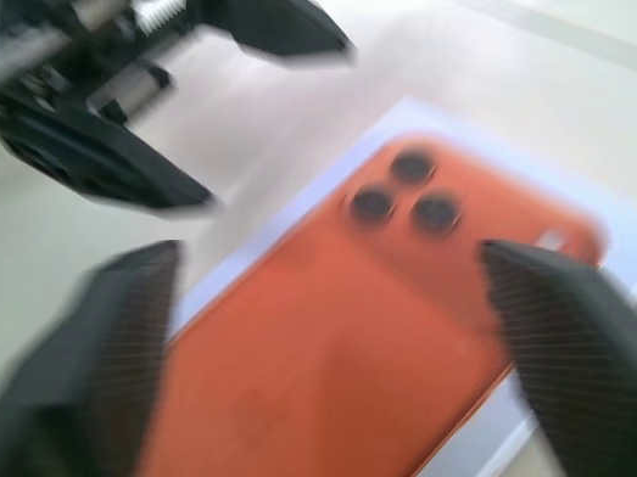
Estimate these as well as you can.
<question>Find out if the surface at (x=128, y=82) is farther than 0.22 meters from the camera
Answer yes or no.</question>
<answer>no</answer>
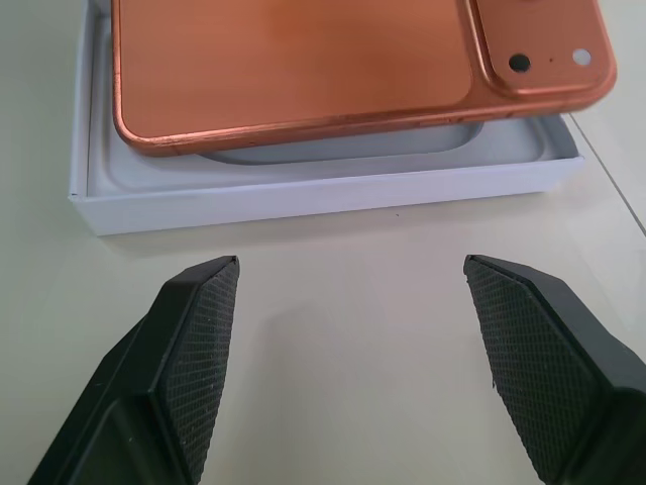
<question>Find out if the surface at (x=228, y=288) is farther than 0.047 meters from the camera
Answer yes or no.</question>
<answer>yes</answer>
